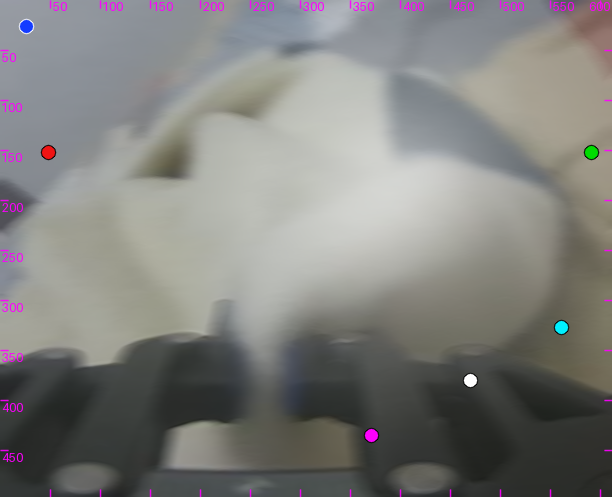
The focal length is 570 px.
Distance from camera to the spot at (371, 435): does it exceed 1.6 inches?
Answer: yes
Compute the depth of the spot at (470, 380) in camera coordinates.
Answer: approximately 3.4 inches
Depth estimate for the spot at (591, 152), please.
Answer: approximately 9.3 inches
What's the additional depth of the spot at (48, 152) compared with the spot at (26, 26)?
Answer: approximately 9.7 inches
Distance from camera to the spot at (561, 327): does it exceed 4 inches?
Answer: yes
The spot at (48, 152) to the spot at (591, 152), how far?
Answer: approximately 53.9 inches
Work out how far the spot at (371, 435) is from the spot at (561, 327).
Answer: approximately 6.4 inches
